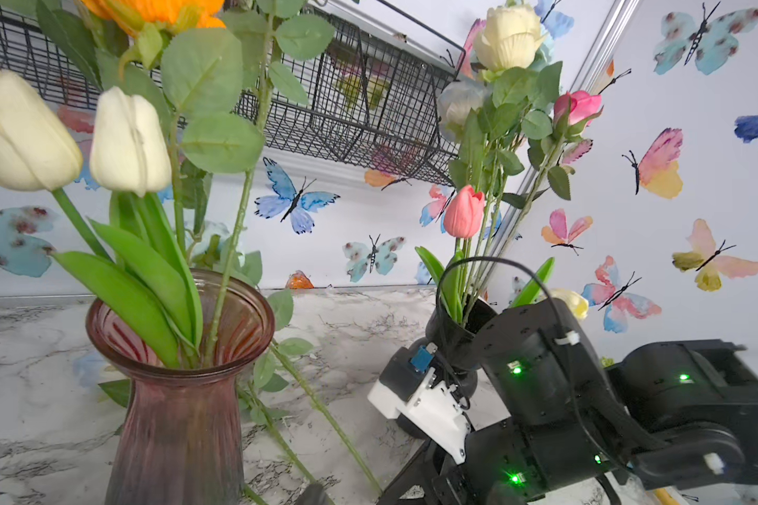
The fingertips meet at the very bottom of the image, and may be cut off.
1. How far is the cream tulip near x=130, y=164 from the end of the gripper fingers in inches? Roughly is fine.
7 inches
